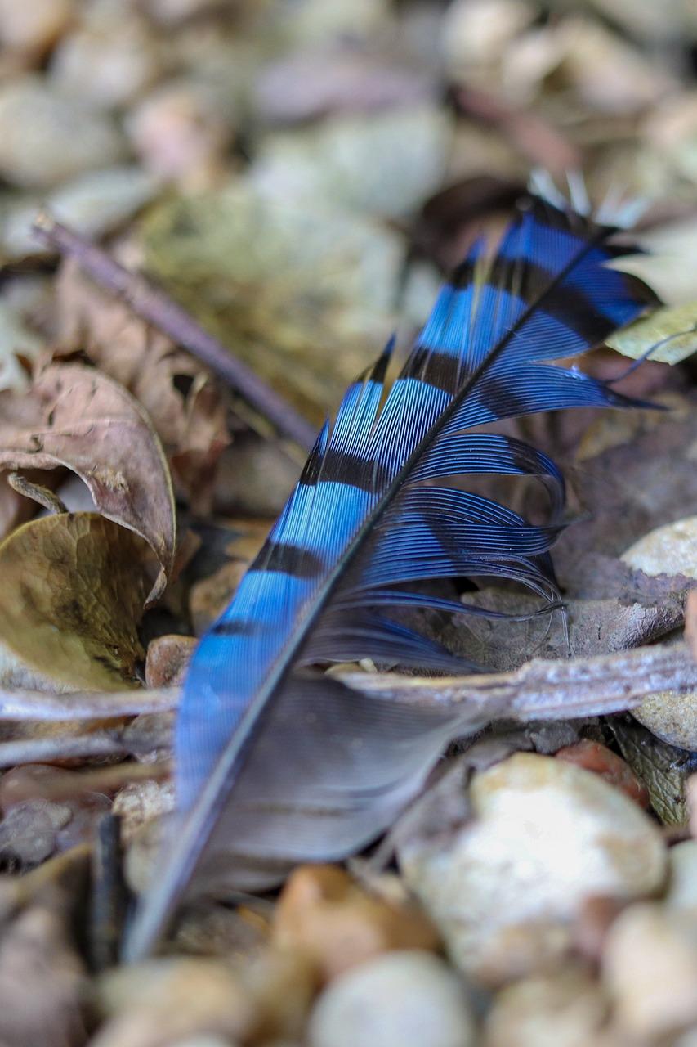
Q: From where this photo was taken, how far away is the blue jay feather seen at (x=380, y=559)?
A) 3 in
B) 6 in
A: B
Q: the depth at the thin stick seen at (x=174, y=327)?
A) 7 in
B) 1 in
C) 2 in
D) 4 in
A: A
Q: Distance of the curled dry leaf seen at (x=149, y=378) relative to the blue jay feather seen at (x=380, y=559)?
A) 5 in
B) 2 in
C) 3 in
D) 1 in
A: B
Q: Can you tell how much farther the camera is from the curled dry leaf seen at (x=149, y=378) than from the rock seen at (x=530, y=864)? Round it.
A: 2 in
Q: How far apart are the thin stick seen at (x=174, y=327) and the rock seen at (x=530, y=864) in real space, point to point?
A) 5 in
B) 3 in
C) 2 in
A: B
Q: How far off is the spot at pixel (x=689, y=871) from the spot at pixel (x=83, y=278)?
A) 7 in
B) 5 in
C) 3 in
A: B
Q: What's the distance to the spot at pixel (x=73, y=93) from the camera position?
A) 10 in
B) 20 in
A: A
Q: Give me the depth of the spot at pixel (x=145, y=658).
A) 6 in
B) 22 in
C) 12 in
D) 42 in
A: A
